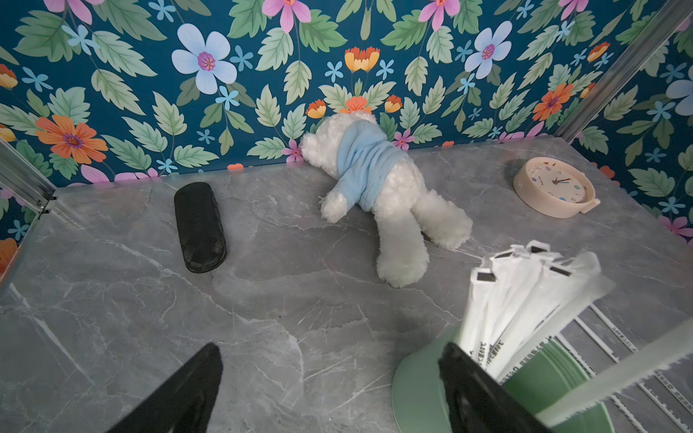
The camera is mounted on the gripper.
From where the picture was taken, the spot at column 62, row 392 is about 27 cm away.
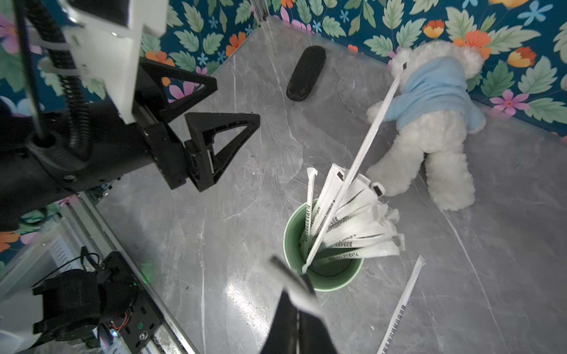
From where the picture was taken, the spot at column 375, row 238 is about 21 cm away.
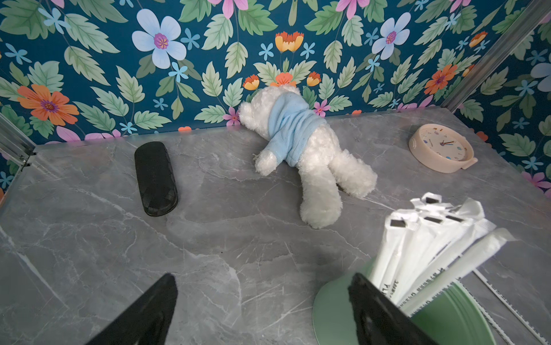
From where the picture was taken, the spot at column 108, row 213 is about 35 cm away.
